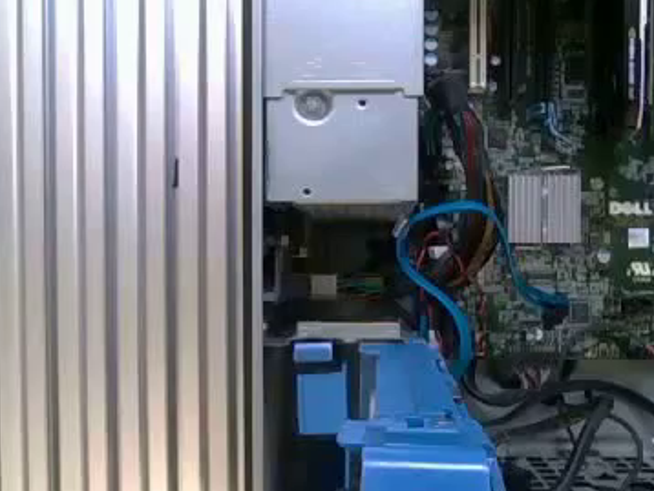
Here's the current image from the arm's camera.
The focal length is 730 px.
The distance between the lens and point (79, 159) is 470 mm.
From point (79, 159) to point (605, 355) it is 352 mm.
Between point (79, 250) and point (335, 291), the one lying at greater depth is point (79, 250).
Straight-line distance, point (79, 250) to point (75, 110): 90 mm.
From the lens, point (209, 351) is about 462 mm away.
The z-distance from the camera to point (75, 110) is 471 mm.
Point (503, 126) appears at a camera distance of 441 mm.
The camera depth at point (605, 355) is 435 mm.
